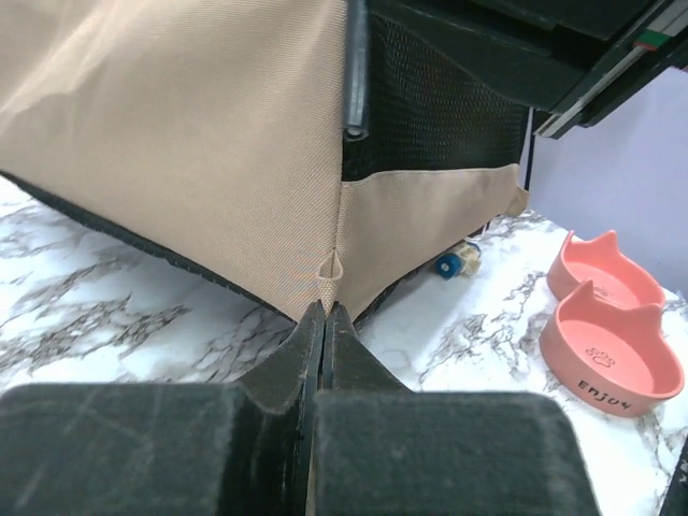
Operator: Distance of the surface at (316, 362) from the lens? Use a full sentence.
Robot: The picture puts the surface at (316, 362) at a depth of 9.5 cm.
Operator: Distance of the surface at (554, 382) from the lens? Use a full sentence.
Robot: The picture puts the surface at (554, 382) at a depth of 40.9 cm.
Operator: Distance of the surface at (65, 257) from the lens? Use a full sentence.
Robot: The picture puts the surface at (65, 257) at a depth of 40.0 cm.
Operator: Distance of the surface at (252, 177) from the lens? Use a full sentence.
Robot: The picture puts the surface at (252, 177) at a depth of 16.5 cm.
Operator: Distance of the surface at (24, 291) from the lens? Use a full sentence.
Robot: The picture puts the surface at (24, 291) at a depth of 36.0 cm.
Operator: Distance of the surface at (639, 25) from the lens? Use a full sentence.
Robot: The picture puts the surface at (639, 25) at a depth of 9.9 cm.
